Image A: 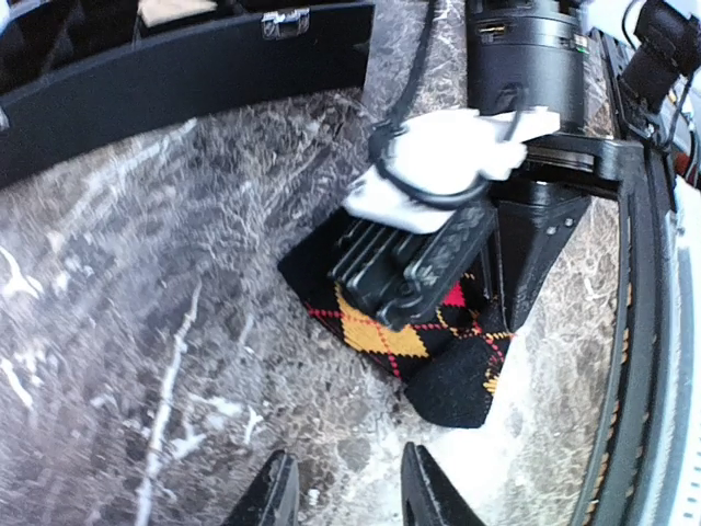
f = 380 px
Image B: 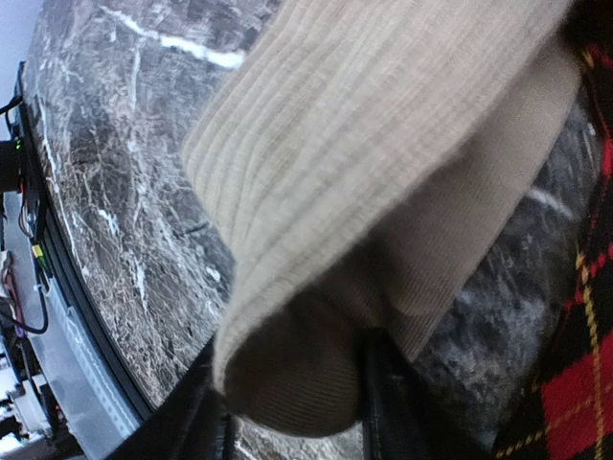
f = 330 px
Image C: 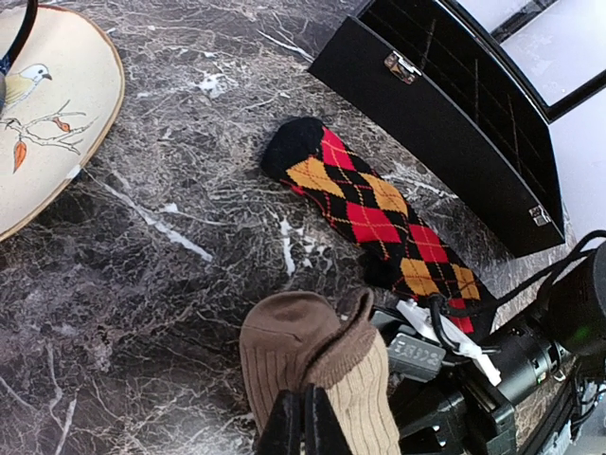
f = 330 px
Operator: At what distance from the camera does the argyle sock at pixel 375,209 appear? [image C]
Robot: 26.0 cm
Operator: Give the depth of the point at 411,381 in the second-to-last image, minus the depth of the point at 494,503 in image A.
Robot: -8.6 cm
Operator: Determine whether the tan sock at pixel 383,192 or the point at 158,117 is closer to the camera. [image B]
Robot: the tan sock at pixel 383,192
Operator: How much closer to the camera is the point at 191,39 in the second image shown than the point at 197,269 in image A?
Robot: 6.1 cm
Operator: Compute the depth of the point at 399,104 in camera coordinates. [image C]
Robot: 27.5 cm
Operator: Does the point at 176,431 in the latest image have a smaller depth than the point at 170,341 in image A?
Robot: yes
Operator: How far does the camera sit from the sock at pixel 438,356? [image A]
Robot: 17.5 cm
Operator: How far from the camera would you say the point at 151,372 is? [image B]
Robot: 17.6 cm
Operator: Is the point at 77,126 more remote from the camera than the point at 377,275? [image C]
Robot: no
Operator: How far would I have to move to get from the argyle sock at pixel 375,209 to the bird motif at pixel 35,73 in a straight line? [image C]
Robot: 28.7 cm
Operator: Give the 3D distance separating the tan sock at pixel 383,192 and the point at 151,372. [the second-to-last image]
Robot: 17.7 cm
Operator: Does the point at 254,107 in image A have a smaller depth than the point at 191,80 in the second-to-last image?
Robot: no
